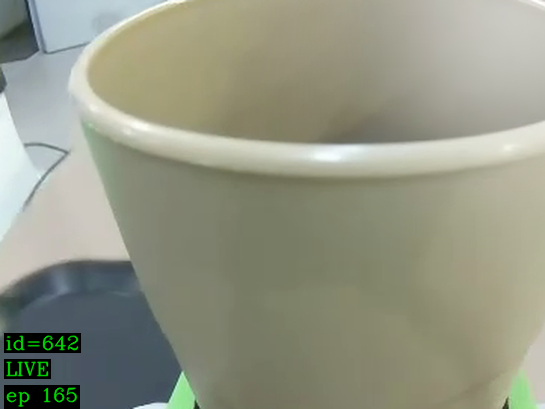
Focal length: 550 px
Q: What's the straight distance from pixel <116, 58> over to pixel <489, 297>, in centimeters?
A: 6.8
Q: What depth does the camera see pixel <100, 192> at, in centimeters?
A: 40.6
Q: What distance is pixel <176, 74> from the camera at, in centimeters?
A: 10.1
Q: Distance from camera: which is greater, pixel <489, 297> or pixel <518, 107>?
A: pixel <518, 107>
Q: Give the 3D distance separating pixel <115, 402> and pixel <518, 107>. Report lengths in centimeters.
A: 22.3
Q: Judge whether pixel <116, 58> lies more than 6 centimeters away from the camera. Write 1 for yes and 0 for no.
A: 1
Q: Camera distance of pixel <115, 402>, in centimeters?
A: 24.4
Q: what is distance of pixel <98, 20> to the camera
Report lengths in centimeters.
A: 392.4
